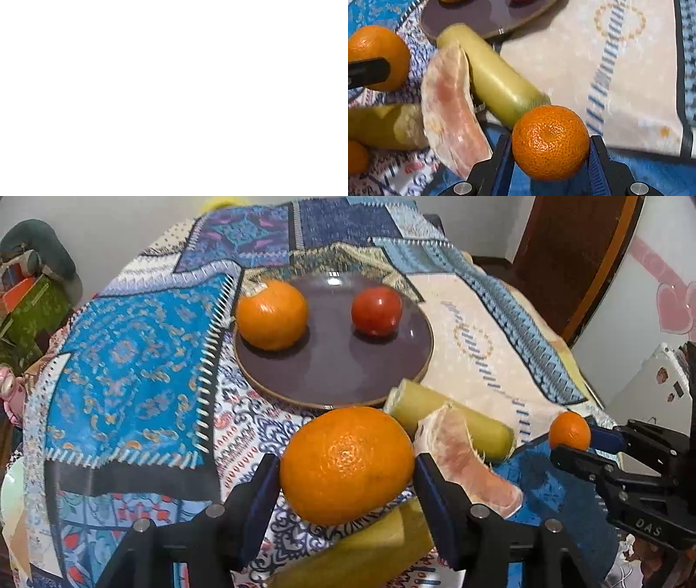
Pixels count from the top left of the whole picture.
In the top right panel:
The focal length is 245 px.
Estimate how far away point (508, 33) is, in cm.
24.1
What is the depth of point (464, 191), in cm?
7.4
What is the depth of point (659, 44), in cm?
21.4
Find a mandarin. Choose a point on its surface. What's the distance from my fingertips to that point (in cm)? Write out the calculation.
Where the fingertips would meet: pixel (550, 151), depth ≈ 12.9 cm
Mandarin: pixel (550, 142), depth ≈ 10.1 cm
Forward = object depth − fingertip depth = 10.1 − 12.9 = -2.8 cm
Right of the fingertips ≈ 0.0 cm
Down from the fingertips ≈ -1.2 cm
Distance = √(forward² + right² + down²) = √((-2.8)² + 0.0² + (-1.2)²) = 3.0 cm
